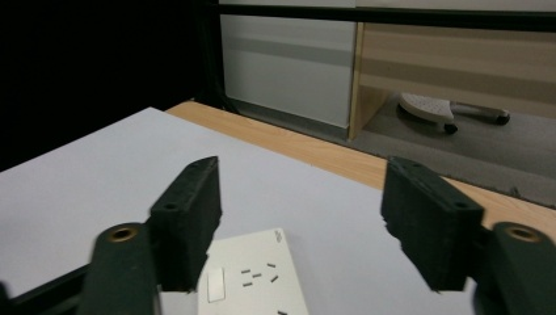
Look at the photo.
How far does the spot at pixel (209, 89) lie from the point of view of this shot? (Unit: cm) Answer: 148 cm
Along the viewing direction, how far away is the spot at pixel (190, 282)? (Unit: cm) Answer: 7 cm
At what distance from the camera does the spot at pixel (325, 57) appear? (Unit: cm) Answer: 145 cm
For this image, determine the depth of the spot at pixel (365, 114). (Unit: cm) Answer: 167 cm
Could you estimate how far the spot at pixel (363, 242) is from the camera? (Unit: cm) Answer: 30 cm
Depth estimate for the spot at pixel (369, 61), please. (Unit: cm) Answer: 136 cm
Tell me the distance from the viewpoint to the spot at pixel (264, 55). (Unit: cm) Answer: 165 cm
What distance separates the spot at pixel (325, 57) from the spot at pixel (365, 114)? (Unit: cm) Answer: 43 cm
